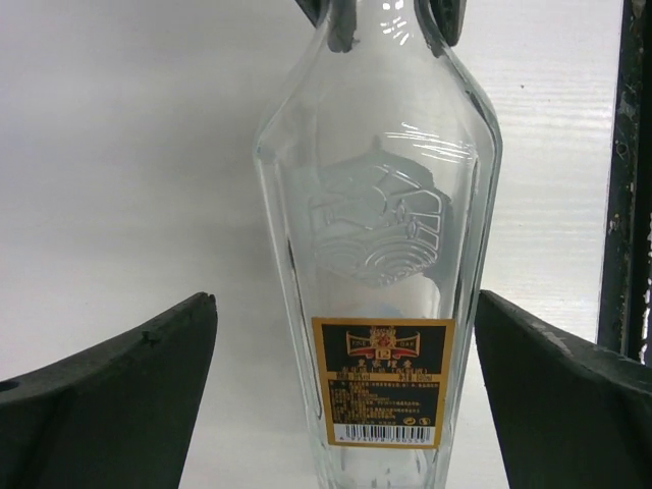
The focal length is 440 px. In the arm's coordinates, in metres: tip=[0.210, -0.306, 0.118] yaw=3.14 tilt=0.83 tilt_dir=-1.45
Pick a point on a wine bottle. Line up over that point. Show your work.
Wine bottle: at (379, 233)
Going straight down, the gripper lands at: (343, 300)
Offset right in the picture ≈ 0.014 m
Offset up in the picture ≈ 0.023 m
Picture right, in the arm's axes = (cos(yaw), sin(yaw)) = (cos(3.14), sin(3.14)) = (-1.000, 0.002)
Picture up, in the arm's axes = (-sin(yaw), cos(yaw)) = (-0.002, -1.000)
Move = offset right × picture right + offset up × picture up = 0.014 × (-1.000, 0.002) + 0.023 × (-0.002, -1.000) = (-0.014, -0.023) m
New position = tip + move = (0.210, -0.306) + (-0.014, -0.023) = (0.196, -0.329) m
Length of the move = √((-0.014)² + (-0.023)²) = 0.027 m
Lined up before the move (within 0.02 m)? 0.027 ≥ 0.02, so no
